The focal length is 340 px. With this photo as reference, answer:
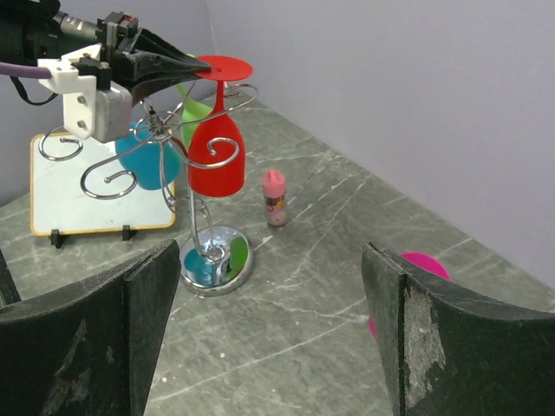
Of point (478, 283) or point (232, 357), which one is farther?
point (478, 283)

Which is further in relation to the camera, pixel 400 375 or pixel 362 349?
pixel 362 349

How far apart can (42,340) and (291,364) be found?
52.3 cm

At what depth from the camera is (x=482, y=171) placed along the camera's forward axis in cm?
55.5

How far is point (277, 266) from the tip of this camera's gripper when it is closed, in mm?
499

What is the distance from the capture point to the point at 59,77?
22.0 centimetres

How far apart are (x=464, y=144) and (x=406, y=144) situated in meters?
0.12

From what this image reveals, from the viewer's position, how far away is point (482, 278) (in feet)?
1.96

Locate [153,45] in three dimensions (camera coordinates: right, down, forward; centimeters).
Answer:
(-13.5, -16.5, 34.8)

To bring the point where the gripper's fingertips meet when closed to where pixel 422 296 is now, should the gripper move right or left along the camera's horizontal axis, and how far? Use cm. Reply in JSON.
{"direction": "right", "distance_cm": 4.0}

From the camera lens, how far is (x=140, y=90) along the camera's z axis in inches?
12.63

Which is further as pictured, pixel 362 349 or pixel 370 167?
pixel 370 167

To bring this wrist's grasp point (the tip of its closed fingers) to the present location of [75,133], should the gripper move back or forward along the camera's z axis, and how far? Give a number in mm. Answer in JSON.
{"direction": "forward", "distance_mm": 118}

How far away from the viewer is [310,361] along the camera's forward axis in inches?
20.90

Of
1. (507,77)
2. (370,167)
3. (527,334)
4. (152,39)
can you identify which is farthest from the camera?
(370,167)

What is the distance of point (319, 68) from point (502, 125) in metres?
0.37

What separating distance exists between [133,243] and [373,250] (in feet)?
2.15

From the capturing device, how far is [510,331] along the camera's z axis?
0.06 m

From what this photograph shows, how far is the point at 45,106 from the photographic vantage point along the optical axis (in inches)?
29.80

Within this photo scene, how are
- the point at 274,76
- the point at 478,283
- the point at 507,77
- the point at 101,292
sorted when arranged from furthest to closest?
the point at 274,76 > the point at 478,283 > the point at 507,77 > the point at 101,292

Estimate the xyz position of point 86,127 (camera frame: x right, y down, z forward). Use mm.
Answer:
(-152, -60, 260)

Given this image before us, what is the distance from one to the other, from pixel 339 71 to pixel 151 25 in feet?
1.60

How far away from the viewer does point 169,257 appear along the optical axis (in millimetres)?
134

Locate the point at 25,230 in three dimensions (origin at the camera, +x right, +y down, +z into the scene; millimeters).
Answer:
(-560, 55, 731)

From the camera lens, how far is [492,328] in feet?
0.20

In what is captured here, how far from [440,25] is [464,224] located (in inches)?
14.21

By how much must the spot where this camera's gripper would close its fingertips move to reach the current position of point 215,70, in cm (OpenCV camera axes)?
(-7.5, -17.0, 23.6)
